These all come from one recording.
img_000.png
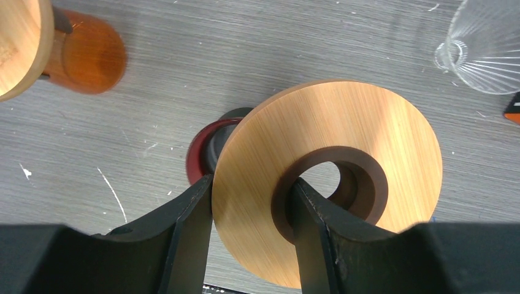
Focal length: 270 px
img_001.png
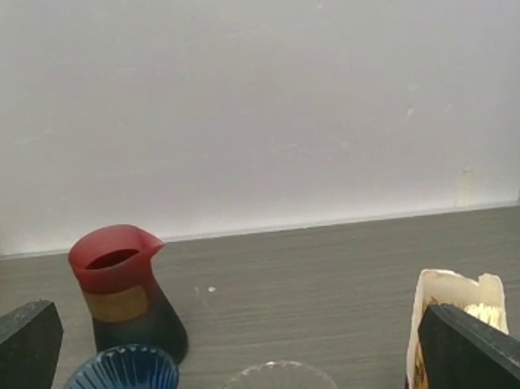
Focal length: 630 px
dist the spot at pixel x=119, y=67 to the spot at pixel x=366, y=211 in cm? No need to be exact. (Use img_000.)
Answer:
A straight line from the spot at pixel x=119, y=67 to the spot at pixel x=366, y=211 would be 31 centimeters long.
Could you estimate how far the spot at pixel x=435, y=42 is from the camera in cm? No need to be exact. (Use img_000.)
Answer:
Along the camera's viewing axis, the spot at pixel x=435, y=42 is 30 centimeters out.
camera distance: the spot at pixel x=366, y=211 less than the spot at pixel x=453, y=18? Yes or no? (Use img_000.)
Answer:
Yes
